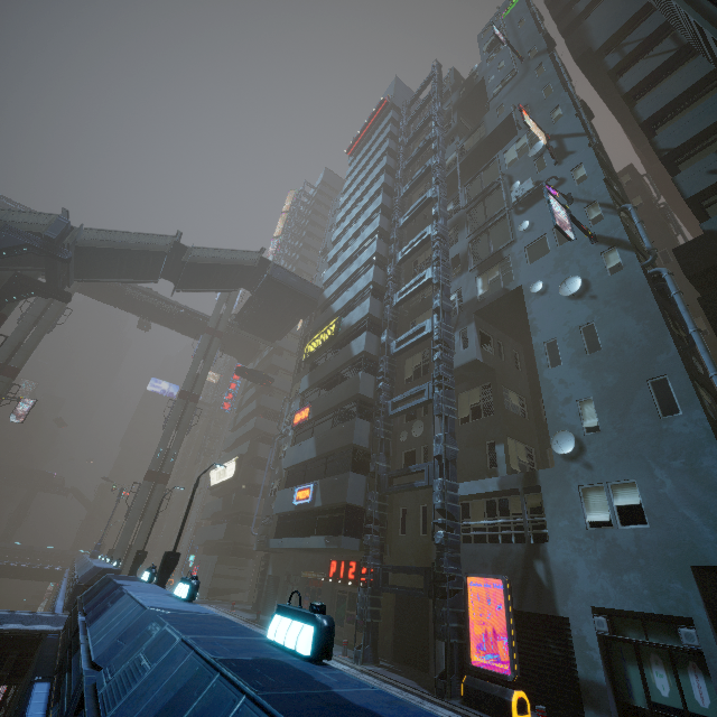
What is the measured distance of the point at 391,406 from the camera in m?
19.5

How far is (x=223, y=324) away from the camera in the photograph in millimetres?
46656

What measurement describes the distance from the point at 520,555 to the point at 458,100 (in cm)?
3666

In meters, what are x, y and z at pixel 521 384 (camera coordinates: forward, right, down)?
(19.98, 9.09, 1.47)

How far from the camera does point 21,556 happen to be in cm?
7519

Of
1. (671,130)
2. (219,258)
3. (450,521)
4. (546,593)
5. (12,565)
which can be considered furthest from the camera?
(12,565)

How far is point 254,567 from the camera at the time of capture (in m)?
37.2

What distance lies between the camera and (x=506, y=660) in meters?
12.0

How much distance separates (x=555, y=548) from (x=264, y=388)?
131ft

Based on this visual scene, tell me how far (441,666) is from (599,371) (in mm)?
12530

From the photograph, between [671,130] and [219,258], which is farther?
[219,258]

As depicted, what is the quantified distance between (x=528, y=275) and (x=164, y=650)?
18687 mm

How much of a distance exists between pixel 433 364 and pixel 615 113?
23.2 m

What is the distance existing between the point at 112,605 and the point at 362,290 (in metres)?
22.0

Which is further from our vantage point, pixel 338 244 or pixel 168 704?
pixel 338 244

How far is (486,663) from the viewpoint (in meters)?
12.4

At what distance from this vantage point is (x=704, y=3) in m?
13.6

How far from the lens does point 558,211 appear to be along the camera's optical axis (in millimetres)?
17609

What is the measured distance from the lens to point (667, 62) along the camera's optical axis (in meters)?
17.7

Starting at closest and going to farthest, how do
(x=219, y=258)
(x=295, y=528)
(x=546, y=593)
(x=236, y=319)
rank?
1. (x=546, y=593)
2. (x=295, y=528)
3. (x=219, y=258)
4. (x=236, y=319)

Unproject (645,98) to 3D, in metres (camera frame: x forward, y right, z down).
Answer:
(17.77, 14.24, -12.91)

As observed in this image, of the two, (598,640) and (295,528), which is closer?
(598,640)

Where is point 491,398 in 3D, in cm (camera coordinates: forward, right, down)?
(1866, 691, 207)
